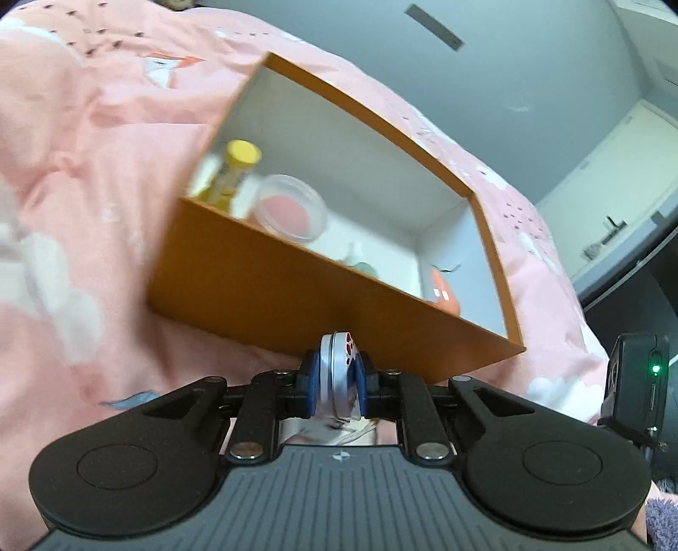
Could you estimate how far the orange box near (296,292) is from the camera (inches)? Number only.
6.7
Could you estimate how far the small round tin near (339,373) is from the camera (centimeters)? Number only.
12.5
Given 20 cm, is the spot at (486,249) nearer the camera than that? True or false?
False.
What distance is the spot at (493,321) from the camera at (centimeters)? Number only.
29.6
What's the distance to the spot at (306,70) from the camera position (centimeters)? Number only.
24.6
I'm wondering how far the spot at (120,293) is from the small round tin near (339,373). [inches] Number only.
5.0
